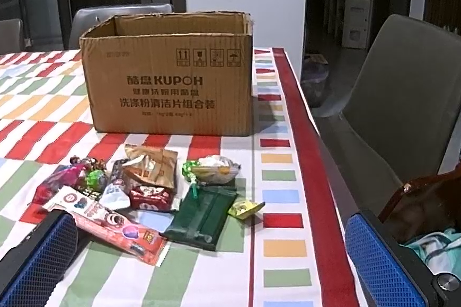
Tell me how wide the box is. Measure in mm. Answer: My estimate is 232 millimetres.
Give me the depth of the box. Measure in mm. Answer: Its depth is about 425 millimetres.
